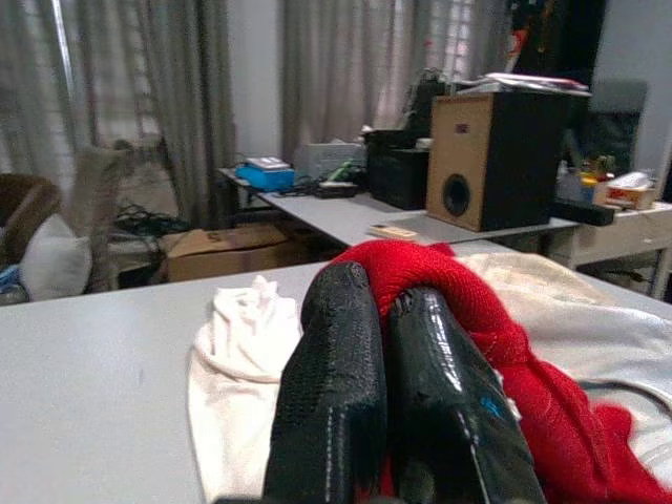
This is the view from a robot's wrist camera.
How far into the scene is the spot at pixel (369, 359), counting from the camera in millimeters? 61
Work out how far the spot at pixel (237, 327) is from the spot at pixel (152, 441). I need it in millimeters. 180
Could you estimate how much farther the spot at pixel (434, 131) is from the camera than the spot at pixel (20, 411) in millimeters? 714
The spot at pixel (173, 255) from the spot at pixel (335, 306), distance in millimeters? 1245
